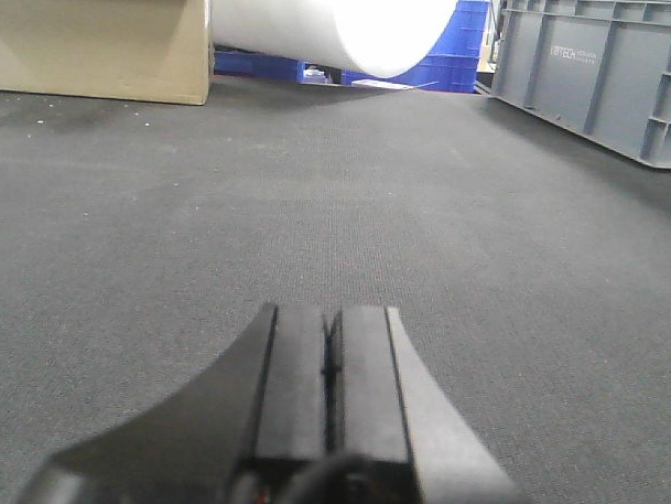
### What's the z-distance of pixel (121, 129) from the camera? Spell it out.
seventy-nine centimetres

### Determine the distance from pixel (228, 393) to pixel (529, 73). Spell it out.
one hundred eighteen centimetres

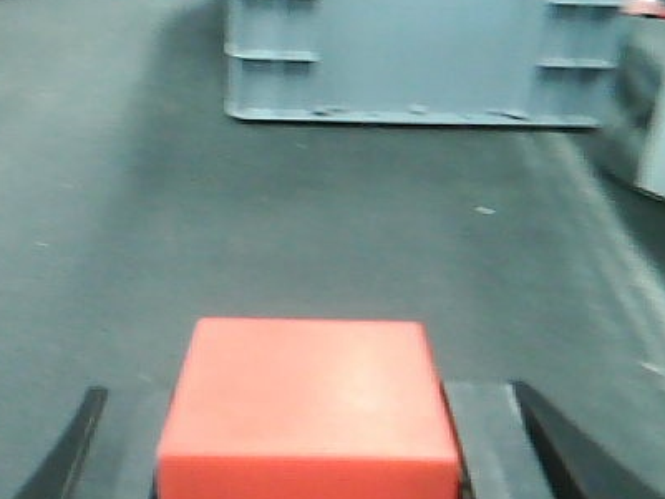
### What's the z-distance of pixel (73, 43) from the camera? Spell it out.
one hundred four centimetres

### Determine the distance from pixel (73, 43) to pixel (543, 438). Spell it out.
one hundred four centimetres

